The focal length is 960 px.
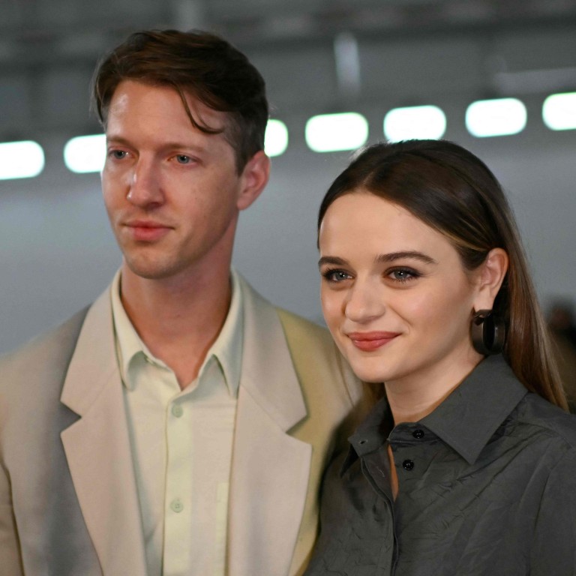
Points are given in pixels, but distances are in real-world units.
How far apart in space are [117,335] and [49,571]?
50cm

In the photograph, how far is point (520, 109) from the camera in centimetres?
671

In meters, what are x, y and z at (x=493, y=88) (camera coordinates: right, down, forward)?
(1.34, -1.30, 6.25)

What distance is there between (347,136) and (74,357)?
4.85 metres

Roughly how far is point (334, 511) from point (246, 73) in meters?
0.96

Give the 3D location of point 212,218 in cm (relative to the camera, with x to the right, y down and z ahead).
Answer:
(-16, -15, 203)

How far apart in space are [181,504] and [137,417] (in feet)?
0.66

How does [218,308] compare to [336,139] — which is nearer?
[218,308]

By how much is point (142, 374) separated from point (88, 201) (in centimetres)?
597

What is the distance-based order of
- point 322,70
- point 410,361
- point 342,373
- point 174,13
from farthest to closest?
point 322,70 > point 174,13 > point 342,373 > point 410,361

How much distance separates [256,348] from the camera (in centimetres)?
206

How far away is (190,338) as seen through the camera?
208 centimetres

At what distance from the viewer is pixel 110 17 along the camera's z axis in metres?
5.23

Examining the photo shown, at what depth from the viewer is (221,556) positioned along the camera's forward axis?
1.87 meters

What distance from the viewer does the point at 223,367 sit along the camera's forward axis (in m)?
2.00

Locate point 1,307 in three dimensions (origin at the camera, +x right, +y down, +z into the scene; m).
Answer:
(-2.37, 0.16, 7.96)

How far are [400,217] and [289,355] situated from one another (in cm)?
52

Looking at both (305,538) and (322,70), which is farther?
(322,70)

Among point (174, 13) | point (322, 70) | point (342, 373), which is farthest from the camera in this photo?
point (322, 70)

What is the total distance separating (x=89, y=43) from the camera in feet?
18.3

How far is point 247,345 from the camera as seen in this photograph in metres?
2.05

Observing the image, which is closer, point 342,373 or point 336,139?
point 342,373

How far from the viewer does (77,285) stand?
7.91 m
